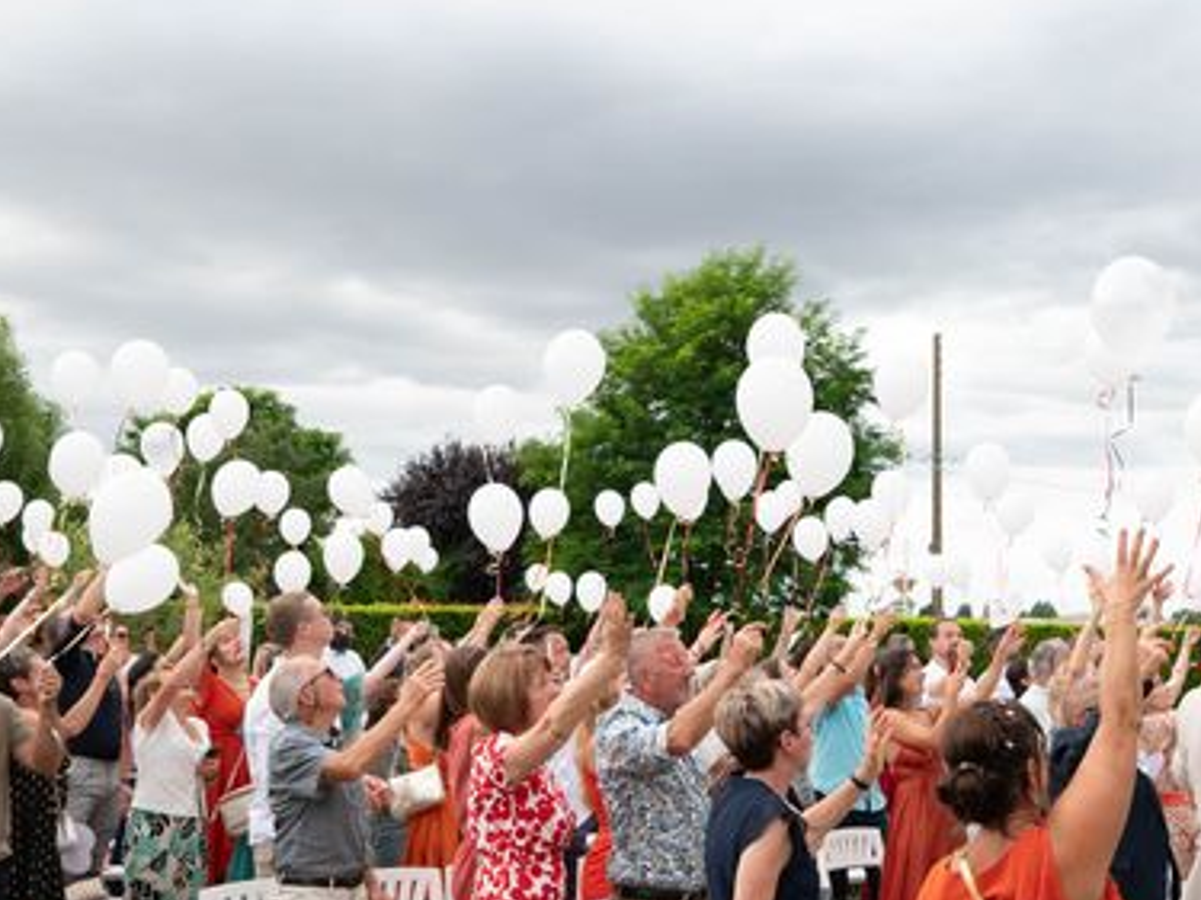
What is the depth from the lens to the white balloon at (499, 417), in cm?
871.9
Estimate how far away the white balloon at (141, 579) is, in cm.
633.6
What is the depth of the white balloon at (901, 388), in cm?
779.3
